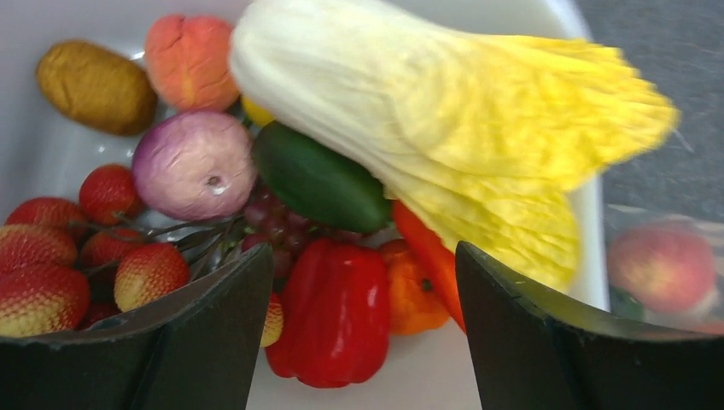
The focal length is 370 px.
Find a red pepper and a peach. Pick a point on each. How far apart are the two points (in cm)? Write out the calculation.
Red pepper: pixel (328, 352), depth ≈ 20.6 cm
Peach: pixel (187, 46), depth ≈ 22.2 cm
Offset across the image ≈ 19.9 cm
Depth offset = 22.2 - 20.6 = 1.6 cm
Straight-line distance = √(offset across the image² + depth offset²) = √(19.9² + 1.6²) = 20.0 cm
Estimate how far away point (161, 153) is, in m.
0.208
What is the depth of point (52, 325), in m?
0.164
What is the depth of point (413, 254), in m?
0.248
